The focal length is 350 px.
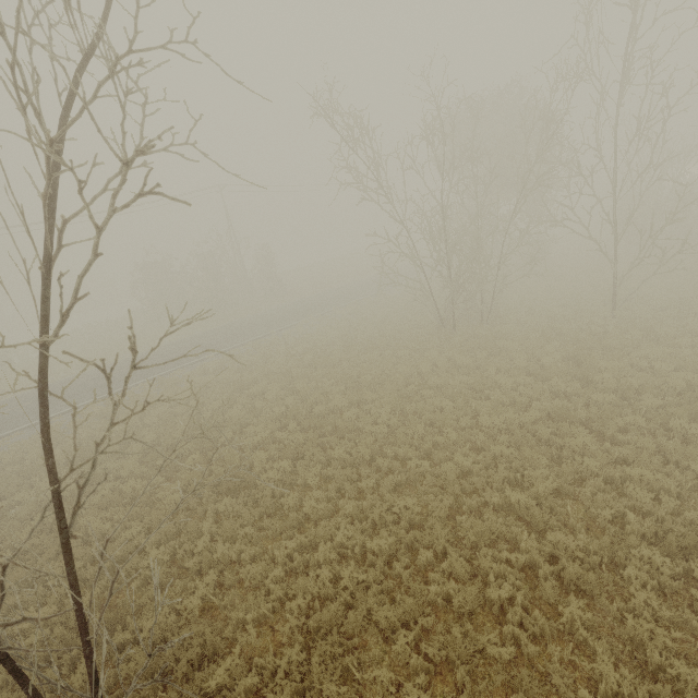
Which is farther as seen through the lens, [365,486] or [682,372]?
[682,372]

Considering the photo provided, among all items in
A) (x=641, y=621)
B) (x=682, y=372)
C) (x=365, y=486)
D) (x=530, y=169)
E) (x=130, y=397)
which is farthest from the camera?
(x=130, y=397)

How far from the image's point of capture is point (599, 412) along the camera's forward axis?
10516 mm

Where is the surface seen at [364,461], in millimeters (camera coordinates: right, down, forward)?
(477, 3404, 10523)

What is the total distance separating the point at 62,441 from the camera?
1540cm

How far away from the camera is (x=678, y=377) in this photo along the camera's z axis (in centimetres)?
1145

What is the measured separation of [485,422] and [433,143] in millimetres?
12984

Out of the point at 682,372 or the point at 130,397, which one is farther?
the point at 130,397

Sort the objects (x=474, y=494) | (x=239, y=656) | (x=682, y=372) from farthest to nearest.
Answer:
(x=682, y=372), (x=474, y=494), (x=239, y=656)

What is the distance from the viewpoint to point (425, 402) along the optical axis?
13.0 m

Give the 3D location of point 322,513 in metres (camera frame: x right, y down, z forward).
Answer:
(-0.68, 4.20, 8.92)

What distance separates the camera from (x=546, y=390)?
11852 mm

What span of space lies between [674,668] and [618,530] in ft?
8.77

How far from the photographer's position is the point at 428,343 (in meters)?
18.3

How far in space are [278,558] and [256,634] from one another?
137 centimetres

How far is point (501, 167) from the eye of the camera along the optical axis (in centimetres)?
2642

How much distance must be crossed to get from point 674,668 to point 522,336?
44.8 feet

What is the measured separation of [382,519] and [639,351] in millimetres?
12038

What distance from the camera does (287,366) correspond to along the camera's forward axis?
18.5 metres

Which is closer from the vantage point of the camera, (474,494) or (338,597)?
(338,597)

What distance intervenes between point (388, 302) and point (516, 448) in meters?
18.3

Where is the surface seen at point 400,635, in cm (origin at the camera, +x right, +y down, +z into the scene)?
(87, 482, 587)
